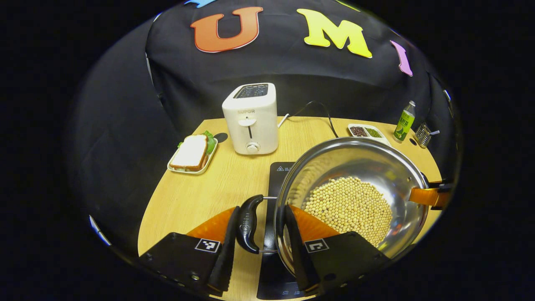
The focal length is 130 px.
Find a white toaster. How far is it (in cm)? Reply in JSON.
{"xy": [249, 105], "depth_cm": 24.9}
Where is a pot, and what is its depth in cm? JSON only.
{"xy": [346, 156], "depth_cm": 19.8}
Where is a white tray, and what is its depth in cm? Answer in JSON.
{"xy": [181, 170], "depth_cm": 29.9}
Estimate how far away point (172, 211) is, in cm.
22.2
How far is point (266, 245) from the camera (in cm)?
15.6
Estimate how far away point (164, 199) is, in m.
0.24
